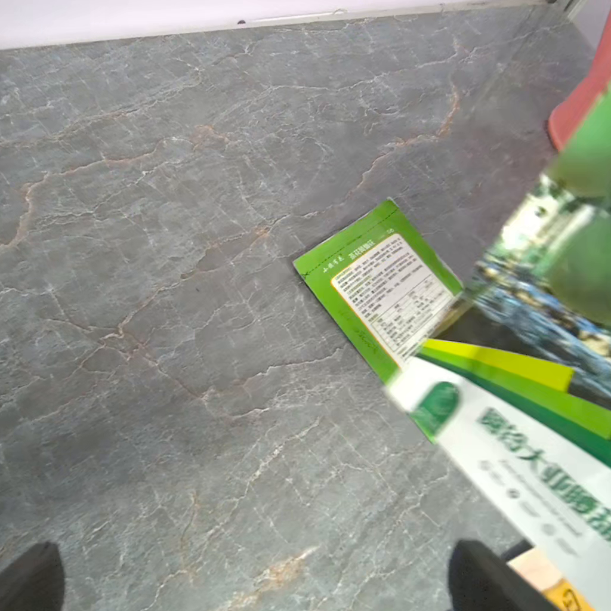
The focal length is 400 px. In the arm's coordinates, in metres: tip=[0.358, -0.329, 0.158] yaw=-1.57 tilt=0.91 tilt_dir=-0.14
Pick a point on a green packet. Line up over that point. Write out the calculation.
Green packet: at (376, 275)
Going straight down, the gripper lands at: (203, 549)
Error right in the picture ≈ 0.118 m
Error up in the picture ≈ 0.170 m
Picture right, in the arm's axes = (cos(yaw), sin(yaw)) = (cos(-1.57), sin(-1.57)) = (0.001, -1.000)
Picture up, in the arm's axes = (-sin(yaw), cos(yaw)) = (1.000, 0.001)
Move = error right * picture right + error up * picture up = 0.118 * (0.001, -1.000) + 0.170 * (1.000, 0.001) = (0.170, -0.118) m
Target = tip + move = (0.358, -0.329) + (0.170, -0.118) = (0.528, -0.447) m
Distance to move = sqrt(0.170^2 + (-0.118)^2) = 0.207 m
Lined up to begin with (within 0.02 m)? 0.207 >= 0.02, so no
